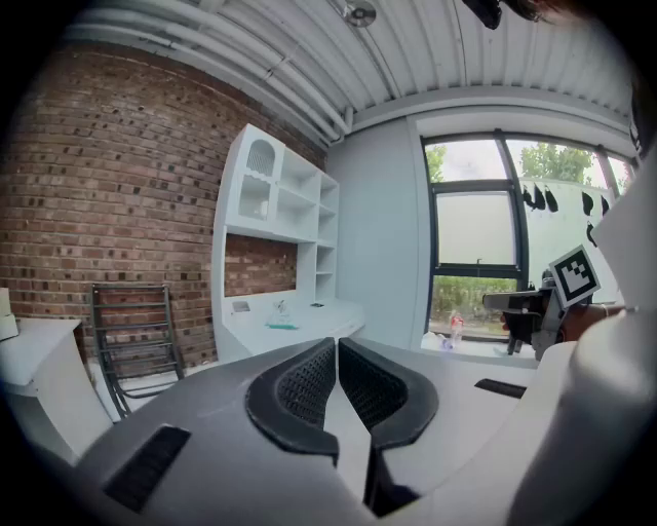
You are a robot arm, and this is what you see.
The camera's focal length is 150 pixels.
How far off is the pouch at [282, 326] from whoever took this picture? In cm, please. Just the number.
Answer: 71.5
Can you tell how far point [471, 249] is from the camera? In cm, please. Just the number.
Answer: 120.0
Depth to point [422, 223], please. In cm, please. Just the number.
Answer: 120.9
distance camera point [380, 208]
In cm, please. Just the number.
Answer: 139.5
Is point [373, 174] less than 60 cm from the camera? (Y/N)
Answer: N
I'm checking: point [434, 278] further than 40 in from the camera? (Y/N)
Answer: Y
